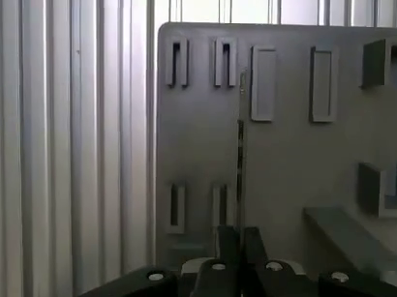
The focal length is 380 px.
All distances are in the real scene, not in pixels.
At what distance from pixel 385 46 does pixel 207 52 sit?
127mm

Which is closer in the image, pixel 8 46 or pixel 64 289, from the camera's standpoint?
pixel 8 46

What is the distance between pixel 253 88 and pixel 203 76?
0.132 feet

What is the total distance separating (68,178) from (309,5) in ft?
0.78

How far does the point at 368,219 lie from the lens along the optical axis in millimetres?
306

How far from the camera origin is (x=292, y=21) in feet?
0.97

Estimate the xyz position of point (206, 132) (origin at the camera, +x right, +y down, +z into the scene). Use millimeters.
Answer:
(6, -12, 298)

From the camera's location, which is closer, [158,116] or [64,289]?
[158,116]

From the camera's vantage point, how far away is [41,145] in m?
0.31

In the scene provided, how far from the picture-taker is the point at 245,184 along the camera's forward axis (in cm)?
30.2

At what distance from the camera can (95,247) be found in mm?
316

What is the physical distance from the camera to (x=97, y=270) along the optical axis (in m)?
0.32

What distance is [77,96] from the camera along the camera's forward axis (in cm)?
30.4

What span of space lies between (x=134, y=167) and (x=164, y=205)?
42 mm

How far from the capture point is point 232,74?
0.947 feet

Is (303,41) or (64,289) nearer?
(303,41)

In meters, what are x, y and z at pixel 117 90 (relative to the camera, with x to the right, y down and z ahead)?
(-0.064, -0.046, 0.302)
